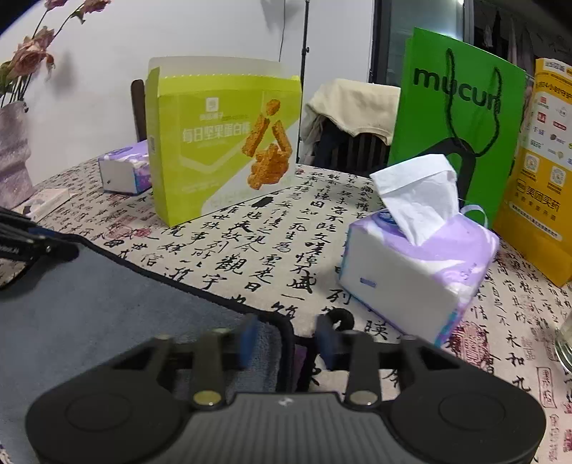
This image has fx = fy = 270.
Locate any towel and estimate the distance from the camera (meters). (x=100, y=296), 0.176 m
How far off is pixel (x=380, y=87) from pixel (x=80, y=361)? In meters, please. 1.269 m
